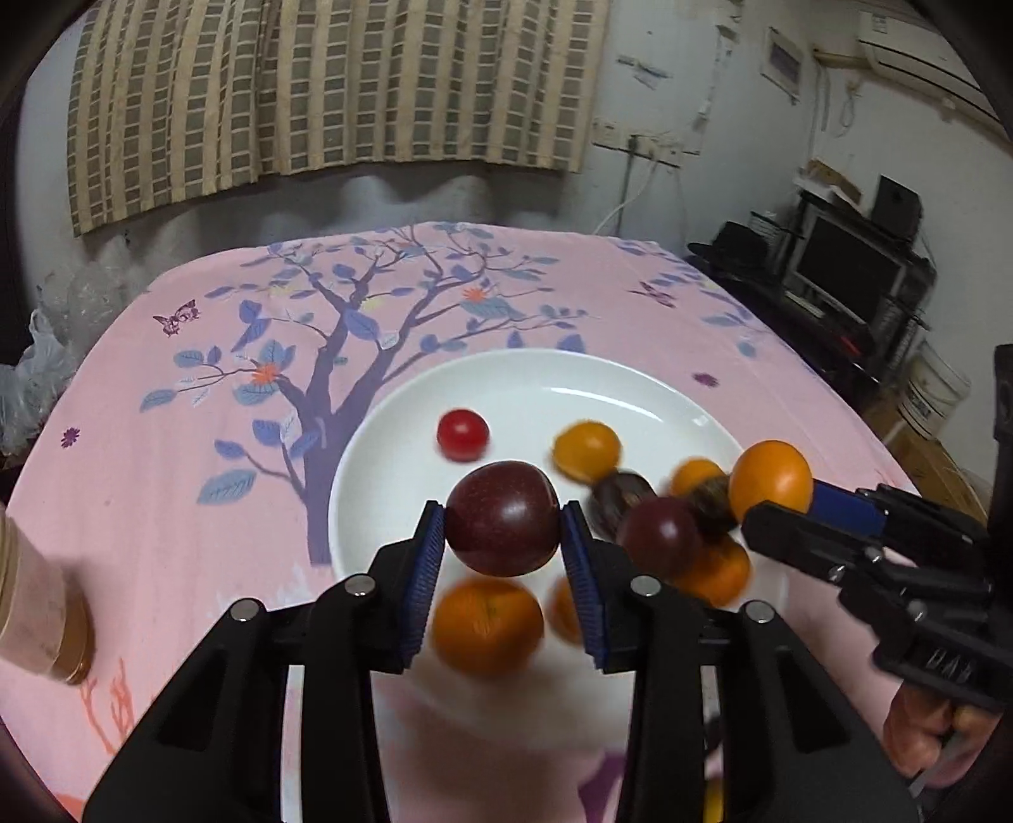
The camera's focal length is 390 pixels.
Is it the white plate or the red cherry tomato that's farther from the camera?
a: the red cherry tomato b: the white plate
b
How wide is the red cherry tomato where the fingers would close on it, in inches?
1.2 inches
